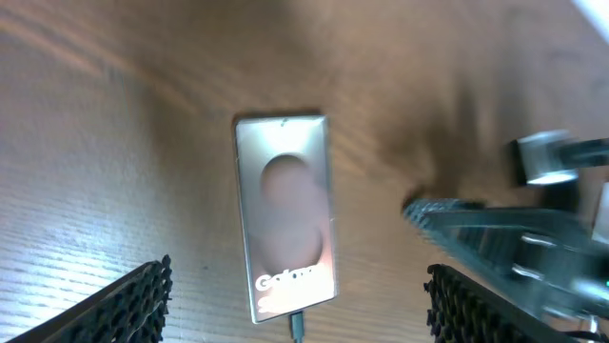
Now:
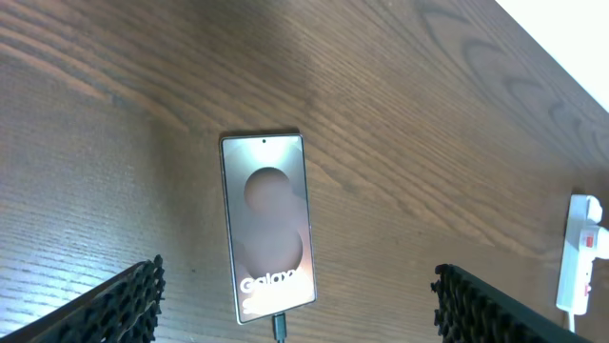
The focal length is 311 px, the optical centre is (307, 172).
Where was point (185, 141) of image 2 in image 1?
[193, 124]
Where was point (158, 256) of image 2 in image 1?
[166, 256]
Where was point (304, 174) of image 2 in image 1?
[326, 162]
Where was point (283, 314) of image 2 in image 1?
[300, 312]
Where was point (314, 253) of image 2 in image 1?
[335, 248]
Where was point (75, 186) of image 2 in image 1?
[71, 176]
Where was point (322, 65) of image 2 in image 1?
[347, 36]
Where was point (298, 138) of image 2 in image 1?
[320, 121]
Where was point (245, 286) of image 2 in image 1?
[261, 284]
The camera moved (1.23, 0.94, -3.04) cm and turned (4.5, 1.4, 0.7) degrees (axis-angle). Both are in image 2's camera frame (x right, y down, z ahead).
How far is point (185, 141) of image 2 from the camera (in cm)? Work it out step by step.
In image 1: (193, 124)
Lens distortion: small
Corrected for the turn = (193, 124) rotated by (-4.5, -1.4, -0.7) degrees = (185, 150)
Disparity in y = 150 − 141 = 9 px, too small to triangulate
Depth ≈ 25.4 cm
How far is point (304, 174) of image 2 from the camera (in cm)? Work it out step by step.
In image 1: (326, 162)
Lens distortion: small
Corrected for the turn = (326, 162) rotated by (-4.5, -1.4, -0.7) degrees = (318, 186)
Disparity in x = 318 − 304 = 14 px
Pixels from centre = 318 − 307 = 11 px
Depth = (focal length × move right − pixels from centre × move ahead) ÷ disparity = (311 × 1.23 − 11 × (-3.04)) ÷ 14 = (382.53 − (-33.44)) ÷ 14 = 415.97 ÷ 14 = 29.7 cm
